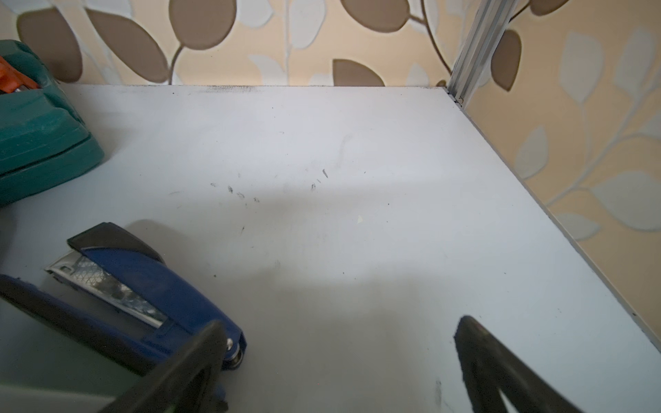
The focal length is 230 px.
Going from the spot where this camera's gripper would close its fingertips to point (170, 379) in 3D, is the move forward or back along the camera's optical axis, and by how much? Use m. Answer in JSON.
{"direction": "back", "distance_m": 0.025}

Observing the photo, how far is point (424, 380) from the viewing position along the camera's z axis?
14.7cm

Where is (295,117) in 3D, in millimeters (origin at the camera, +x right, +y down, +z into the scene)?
(-58, -113, 332)

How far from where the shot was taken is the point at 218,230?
0.204m

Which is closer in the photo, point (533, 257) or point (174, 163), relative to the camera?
point (533, 257)

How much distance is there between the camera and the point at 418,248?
20.7 cm

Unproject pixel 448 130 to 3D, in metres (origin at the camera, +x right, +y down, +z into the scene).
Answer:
(0.168, -0.099, 0.345)

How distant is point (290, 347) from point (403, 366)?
75 millimetres

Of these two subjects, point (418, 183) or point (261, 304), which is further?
point (418, 183)

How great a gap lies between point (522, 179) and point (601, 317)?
0.173 metres

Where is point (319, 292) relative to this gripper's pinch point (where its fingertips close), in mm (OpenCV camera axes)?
(-13, 14, 81)

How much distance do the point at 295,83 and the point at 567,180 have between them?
15.96 inches

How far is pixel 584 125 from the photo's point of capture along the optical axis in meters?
0.241

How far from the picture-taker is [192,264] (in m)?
0.184

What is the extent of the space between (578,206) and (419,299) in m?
0.220

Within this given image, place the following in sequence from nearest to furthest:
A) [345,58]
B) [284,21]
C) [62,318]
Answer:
1. [62,318]
2. [284,21]
3. [345,58]

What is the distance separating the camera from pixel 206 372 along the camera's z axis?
0.283 ft

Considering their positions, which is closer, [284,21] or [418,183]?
[418,183]

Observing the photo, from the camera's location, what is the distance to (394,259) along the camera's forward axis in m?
0.198

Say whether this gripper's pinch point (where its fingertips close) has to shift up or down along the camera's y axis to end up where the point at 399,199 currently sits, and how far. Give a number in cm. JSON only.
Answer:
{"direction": "up", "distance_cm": 5.3}

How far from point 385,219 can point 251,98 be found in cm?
28.0

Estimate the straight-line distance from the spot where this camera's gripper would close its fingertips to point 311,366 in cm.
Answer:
7.3

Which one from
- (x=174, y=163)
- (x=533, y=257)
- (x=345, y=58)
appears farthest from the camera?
(x=345, y=58)

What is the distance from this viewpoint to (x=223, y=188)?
0.235 m

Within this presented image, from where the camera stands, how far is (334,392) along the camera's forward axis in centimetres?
14.0

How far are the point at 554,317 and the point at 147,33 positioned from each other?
562mm

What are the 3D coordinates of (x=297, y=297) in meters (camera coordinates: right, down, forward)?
(-0.029, 0.067, 0.173)
